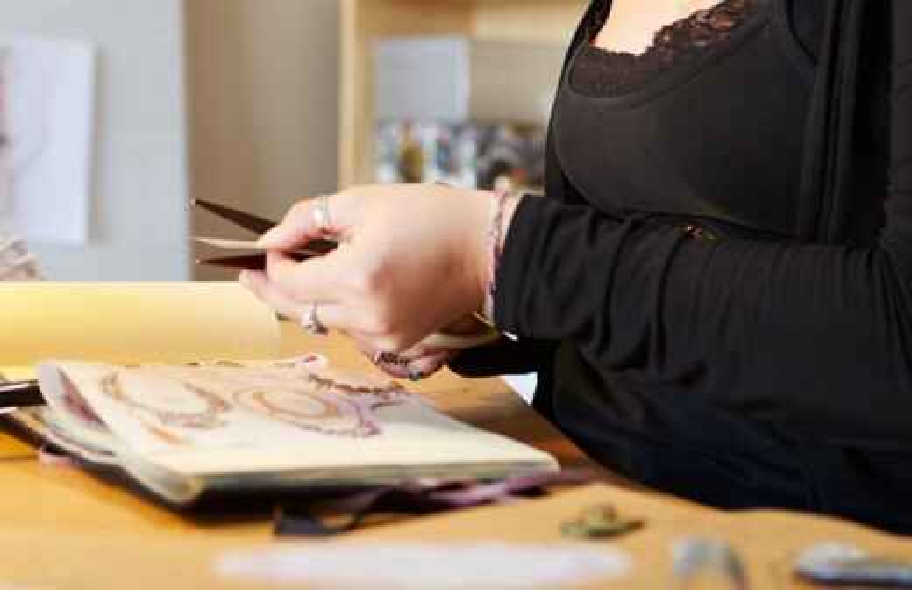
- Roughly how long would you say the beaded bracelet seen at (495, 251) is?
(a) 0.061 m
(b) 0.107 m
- a
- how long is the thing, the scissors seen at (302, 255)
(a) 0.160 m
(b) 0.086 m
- a
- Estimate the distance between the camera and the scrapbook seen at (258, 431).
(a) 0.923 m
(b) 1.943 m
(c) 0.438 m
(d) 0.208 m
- a
